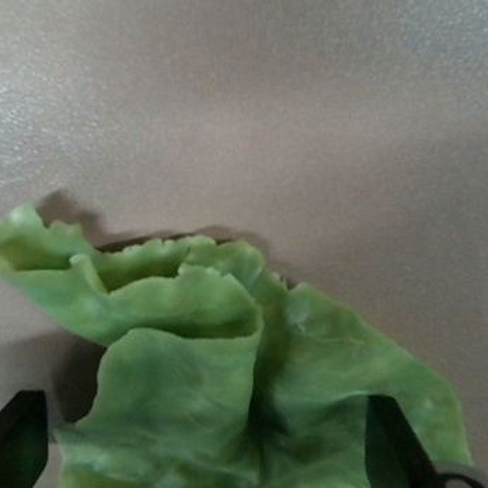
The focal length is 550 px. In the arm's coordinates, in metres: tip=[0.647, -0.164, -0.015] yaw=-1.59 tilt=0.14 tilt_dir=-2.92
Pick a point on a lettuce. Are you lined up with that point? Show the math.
Lettuce: pixel (219, 435)
Spot straight below the gripper: (207, 421)
Gap right in the picture ≈ 0.004 m
Gap up in the picture ≈ 0.015 m, after correcting for the viewing angle (in raw pixels, the point is below the landing spot)
Picture right, in the arm's axes = (cos(yaw), sin(yaw)) = (cos(-1.59), sin(-1.59)) = (-0.019, -1.000)
Picture up, in the arm's axes = (-sin(yaw), cos(yaw)) = (1.000, -0.019)
Move = gap right × picture right + gap up × picture up = 0.004 × (-0.019, -1.000) + 0.015 × (1.000, -0.019) = (0.015, -0.004) m
Goal = tip + move = (0.647, -0.164) + (0.015, -0.004) = (0.662, -0.168) m
Distance to move = √(0.015² + (-0.004)²) = 0.016 m
Lined up (within 0.02 m)? 0.016 < 0.02, so yes
